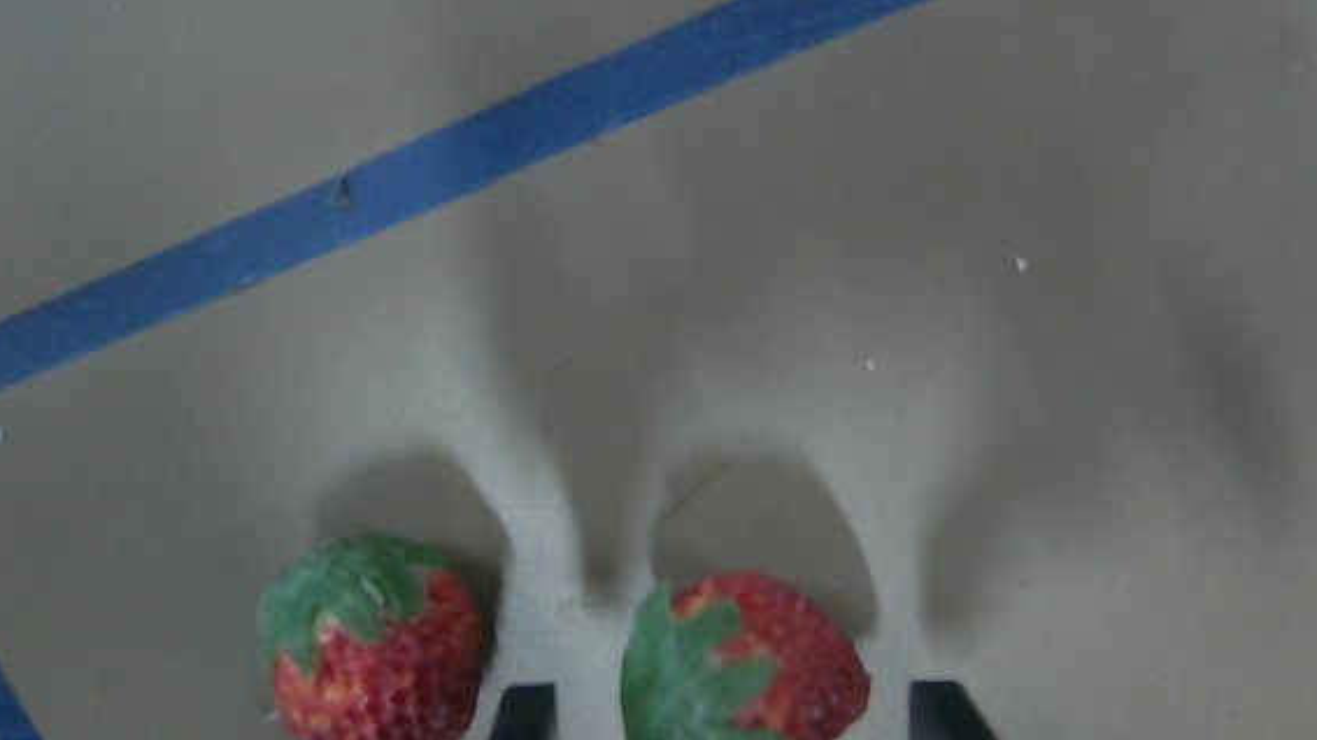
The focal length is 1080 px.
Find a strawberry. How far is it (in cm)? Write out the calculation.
Position in the image: (371, 629)
Endpoints: (264, 661), (483, 629)
Apparent size = sqrt((483 - 264)^2 + (661 - 629)^2) = 221 px
Real size: about 3.1 cm
Distance = focal length * real size / apparent size = 1080 * 3.1 / 221 = 15.1 cm
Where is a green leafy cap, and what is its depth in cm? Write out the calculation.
Position in the image: (685, 694)
Endpoints: (623, 707), (774, 681)
Apparent size = sqrt((774 - 623)^2 + (707 - 681)^2) = 153 px
Real size: about 2.1 cm
Distance = focal length * real size / apparent size = 1080 * 2.1 / 153 = 14.8 cm
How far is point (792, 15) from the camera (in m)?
0.144
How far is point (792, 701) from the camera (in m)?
0.148
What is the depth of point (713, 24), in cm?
14.6
